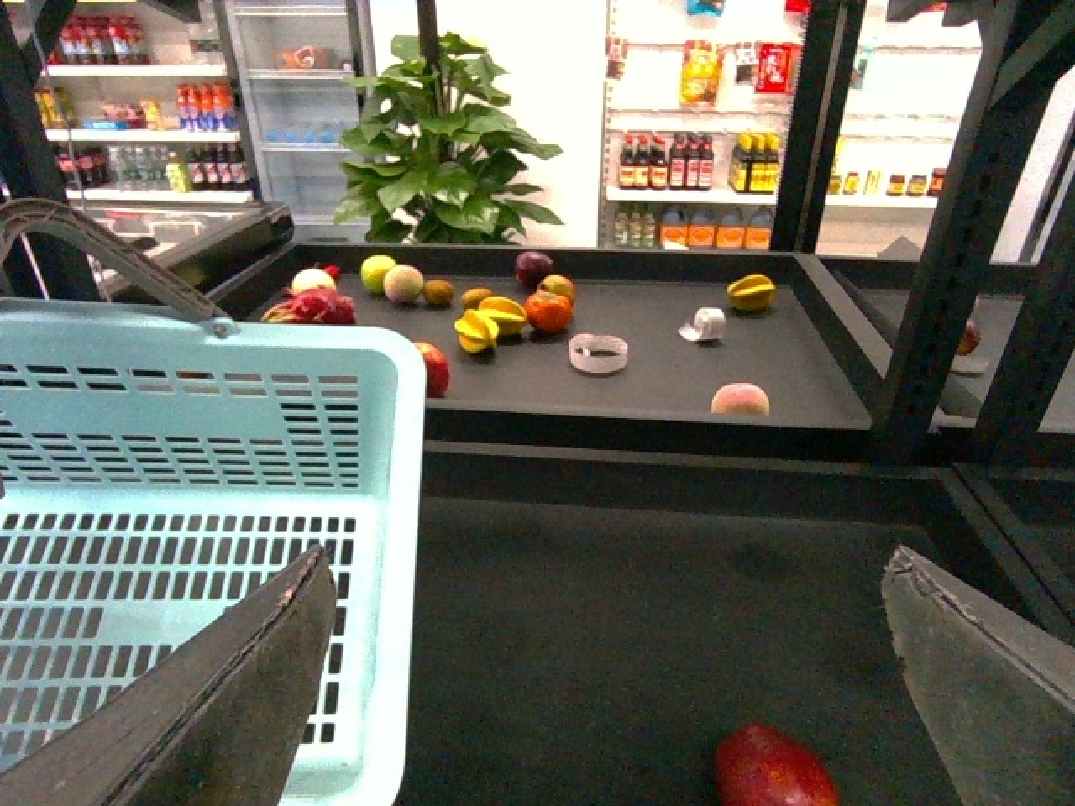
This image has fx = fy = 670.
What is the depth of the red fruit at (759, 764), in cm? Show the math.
Physical size ≈ 7.6 cm
Endpoints: (716, 764), (823, 764)
Size in pixels = 823 - 716 = 107 px
Depth = focal length · physical size / size in pixels = 670 · 7.6 / 107 = 47.6 cm
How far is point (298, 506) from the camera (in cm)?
52.8
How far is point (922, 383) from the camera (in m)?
0.75
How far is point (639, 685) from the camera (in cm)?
59.3
